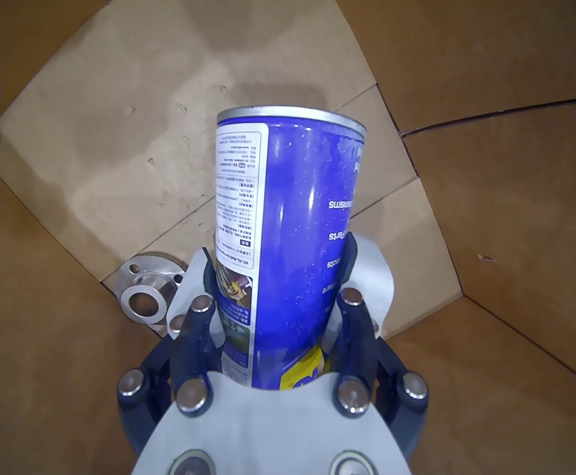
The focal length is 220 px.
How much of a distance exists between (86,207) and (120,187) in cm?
2.7

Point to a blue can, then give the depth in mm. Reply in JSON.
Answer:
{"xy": [292, 203], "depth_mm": 76}

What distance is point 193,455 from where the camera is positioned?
0.052 metres

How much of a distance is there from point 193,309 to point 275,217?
0.155 ft

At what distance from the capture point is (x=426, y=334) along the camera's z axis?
0.572 feet

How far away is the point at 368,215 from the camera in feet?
0.517

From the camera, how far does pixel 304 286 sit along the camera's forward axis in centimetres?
9.5

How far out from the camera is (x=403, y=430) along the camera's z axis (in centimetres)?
6.1

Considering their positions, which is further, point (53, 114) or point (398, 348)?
point (398, 348)

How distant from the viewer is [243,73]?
0.123 meters

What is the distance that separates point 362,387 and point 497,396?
12.9 cm

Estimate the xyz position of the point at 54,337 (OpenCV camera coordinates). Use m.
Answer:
(-0.132, 0.058, 0.116)

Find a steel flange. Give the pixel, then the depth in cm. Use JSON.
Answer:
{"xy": [144, 292], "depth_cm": 15.1}

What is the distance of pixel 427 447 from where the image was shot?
0.118 meters

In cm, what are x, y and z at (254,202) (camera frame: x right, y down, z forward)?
(-1.1, -1.1, 7.7)

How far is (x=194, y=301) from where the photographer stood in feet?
0.286

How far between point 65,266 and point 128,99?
11.7 centimetres

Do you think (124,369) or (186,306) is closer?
(186,306)

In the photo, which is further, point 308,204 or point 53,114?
point 53,114
